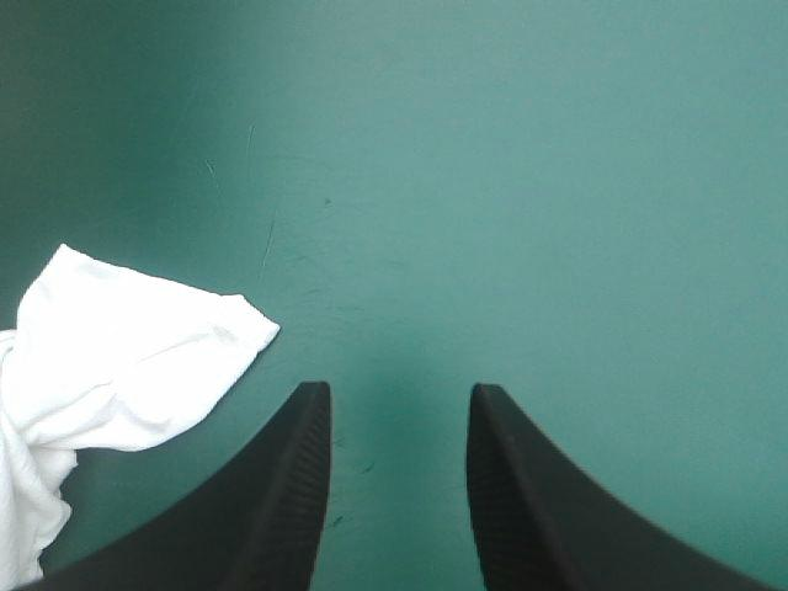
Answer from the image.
To center the gripper on the cloth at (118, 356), go left or right?
Confirmed: left.
What is the remaining forward travel for the fingers to reach the cloth? A rough figure will do.
Close to 8 inches.
